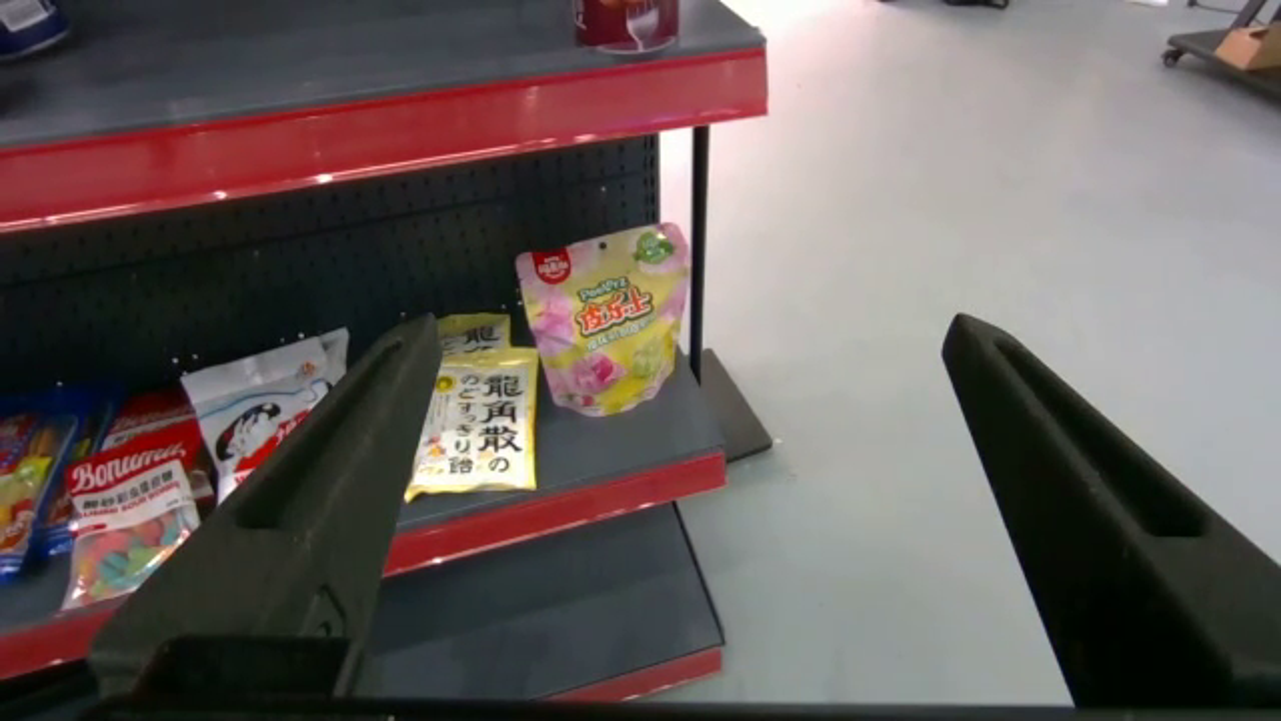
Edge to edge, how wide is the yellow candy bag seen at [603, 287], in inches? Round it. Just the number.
6

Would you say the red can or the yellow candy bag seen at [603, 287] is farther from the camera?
yellow candy bag

